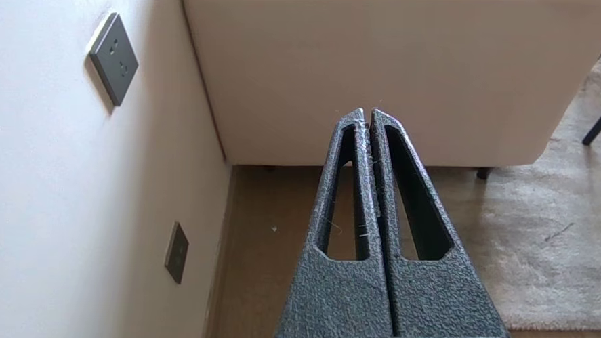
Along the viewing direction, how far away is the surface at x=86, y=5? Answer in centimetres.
48.9cm
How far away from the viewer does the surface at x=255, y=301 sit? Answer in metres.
1.125m
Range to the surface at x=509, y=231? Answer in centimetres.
119.4cm
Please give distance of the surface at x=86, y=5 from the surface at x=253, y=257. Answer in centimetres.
82.6cm
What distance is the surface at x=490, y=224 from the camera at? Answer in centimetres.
121.0cm
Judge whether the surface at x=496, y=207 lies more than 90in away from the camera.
no
